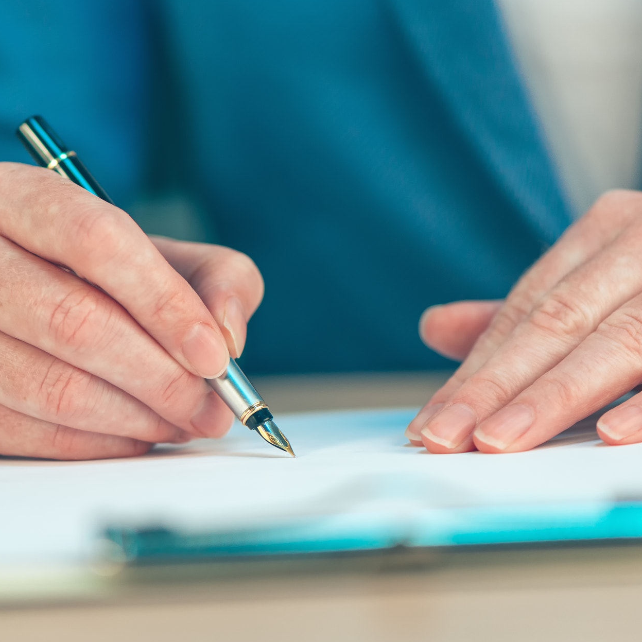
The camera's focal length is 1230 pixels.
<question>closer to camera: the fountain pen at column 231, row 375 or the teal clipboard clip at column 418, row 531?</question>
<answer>the teal clipboard clip</answer>
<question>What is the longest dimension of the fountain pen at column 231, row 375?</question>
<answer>about 13.1 cm</answer>
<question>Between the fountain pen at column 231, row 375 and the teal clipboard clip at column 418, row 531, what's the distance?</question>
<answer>about 11.9 cm</answer>
